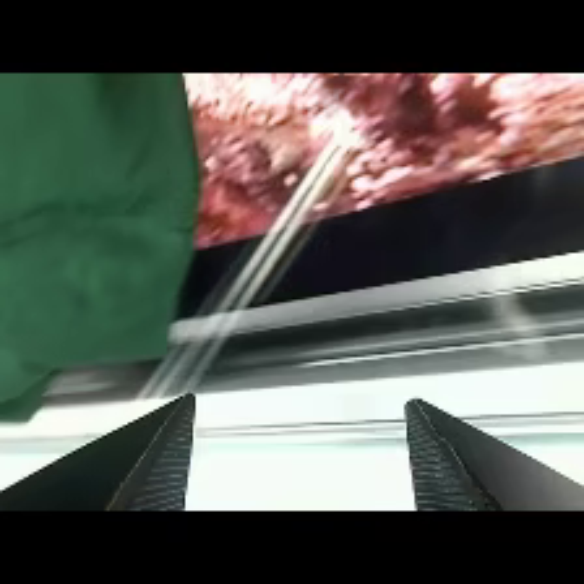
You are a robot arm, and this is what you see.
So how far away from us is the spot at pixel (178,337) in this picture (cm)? 31.9 cm.
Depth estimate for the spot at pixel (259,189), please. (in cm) 24.2 cm.
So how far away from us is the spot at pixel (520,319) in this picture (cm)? 24.3 cm.
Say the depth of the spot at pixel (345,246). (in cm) 24.7 cm.
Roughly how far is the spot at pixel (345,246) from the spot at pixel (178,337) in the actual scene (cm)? 11.3 cm.
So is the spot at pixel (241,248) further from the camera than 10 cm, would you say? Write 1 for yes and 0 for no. 1
